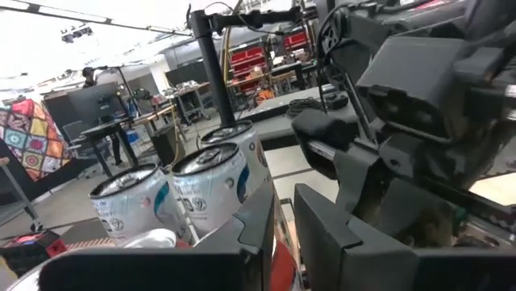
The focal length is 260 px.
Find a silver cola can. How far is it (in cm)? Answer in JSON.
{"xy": [210, 173], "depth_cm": 17.8}
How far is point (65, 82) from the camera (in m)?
4.134
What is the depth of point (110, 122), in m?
3.414
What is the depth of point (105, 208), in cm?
19.0
